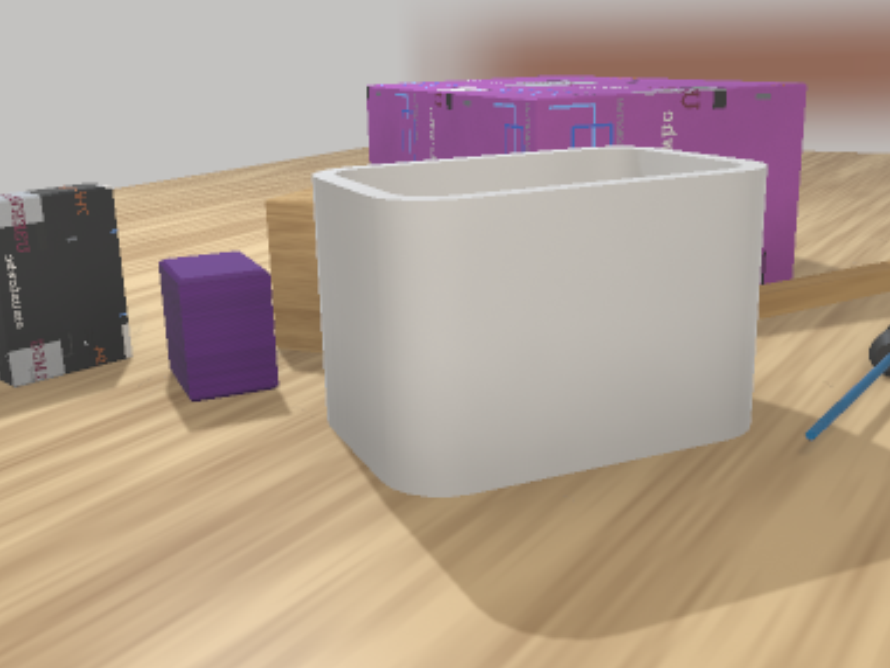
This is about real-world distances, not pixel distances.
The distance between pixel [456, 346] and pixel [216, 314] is 4.3 inches.
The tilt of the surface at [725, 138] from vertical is 0°.
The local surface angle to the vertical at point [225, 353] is 0°.
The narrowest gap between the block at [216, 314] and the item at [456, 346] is 1.1 inches.
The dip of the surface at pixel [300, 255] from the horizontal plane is 90°.
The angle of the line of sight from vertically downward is 74°.
